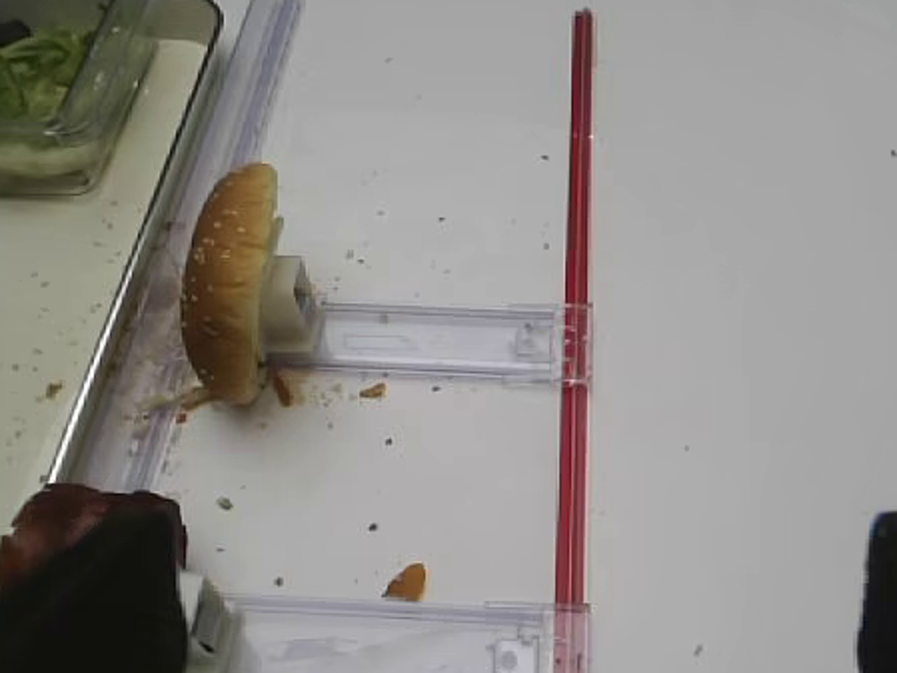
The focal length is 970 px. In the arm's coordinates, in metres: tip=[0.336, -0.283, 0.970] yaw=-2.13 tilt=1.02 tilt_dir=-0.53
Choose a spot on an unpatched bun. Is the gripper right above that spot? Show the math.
Unpatched bun: pixel (234, 234)
Going straight down, the gripper lands: below the picture
Offset right in the picture ≈ -0.105 m
Offset up in the picture ≈ 0.183 m
Picture right, in the arm's axes = (cos(yaw), sin(yaw)) = (cos(-2.13), sin(-2.13)) = (-0.531, -0.848)
Picture up, in the arm's axes = (-sin(yaw), cos(yaw)) = (0.848, -0.531)
Move = offset right × picture right + offset up × picture up = -0.105 × (-0.531, -0.848) + 0.183 × (0.848, -0.531) = (0.211, -0.008) m
Target = tip + move = (0.336, -0.283) + (0.211, -0.008) = (0.547, -0.291) m
Distance to move = √(0.211² + (-0.008)²) = 0.211 m
Lined up (within 0.02 m)? 0.211 ≥ 0.02, so no
